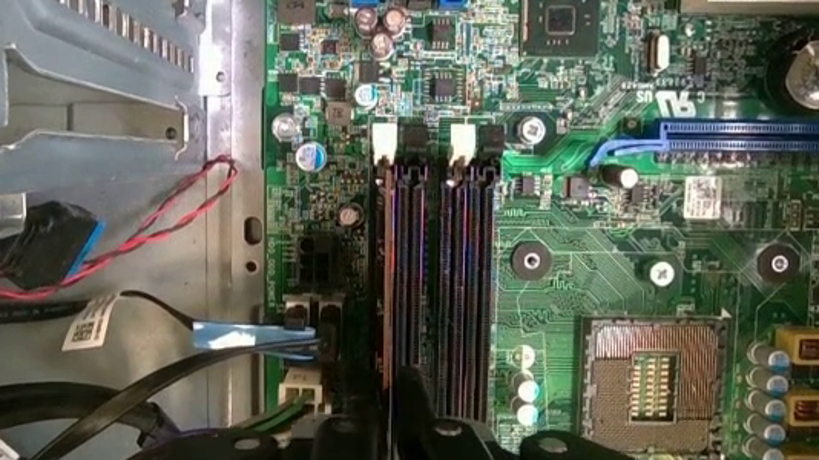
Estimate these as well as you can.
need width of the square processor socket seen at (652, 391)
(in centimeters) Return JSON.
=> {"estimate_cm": 4.1}
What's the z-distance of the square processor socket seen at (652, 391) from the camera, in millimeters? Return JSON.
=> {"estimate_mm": 185}
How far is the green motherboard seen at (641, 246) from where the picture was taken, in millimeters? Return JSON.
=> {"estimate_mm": 182}
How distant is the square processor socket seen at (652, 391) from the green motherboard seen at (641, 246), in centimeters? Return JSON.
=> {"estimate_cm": 4.5}
